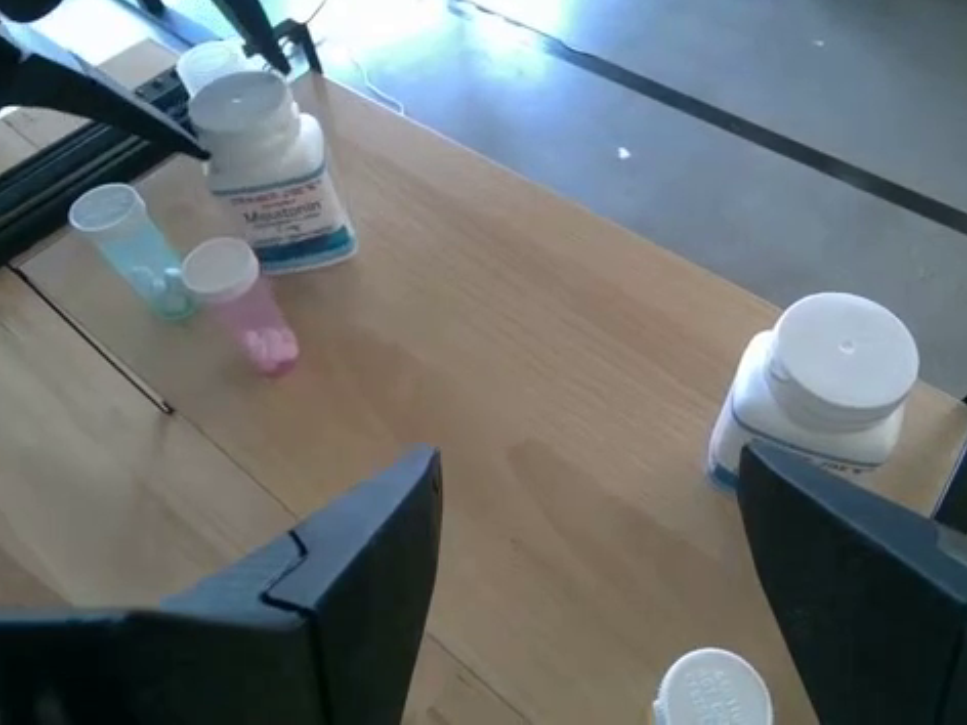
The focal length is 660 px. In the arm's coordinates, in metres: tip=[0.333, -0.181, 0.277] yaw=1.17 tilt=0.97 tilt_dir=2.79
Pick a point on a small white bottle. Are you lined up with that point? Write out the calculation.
Small white bottle: at (267, 168)
Spot straight below the gripper: (598, 648)
Error right in the picture ≈ -0.129 m
Error up in the picture ≈ 0.174 m
Picture right, in the arm's axes = (cos(yaw), sin(yaw)) = (cos(1.17), sin(1.17)) = (0.390, 0.921)
Picture up, in the arm's axes = (-sin(yaw), cos(yaw)) = (-0.921, 0.390)
Move = error right × picture right + error up × picture up = -0.129 × (0.390, 0.921) + 0.174 × (-0.921, 0.390) = (-0.211, -0.051) m
New position = tip + move = (0.333, -0.181) + (-0.211, -0.051) = (0.122, -0.232) m
Length of the move = √((-0.211)² + (-0.051)²) = 0.217 m
Lined up (within 0.02 m)? 0.217 ≥ 0.02, so no
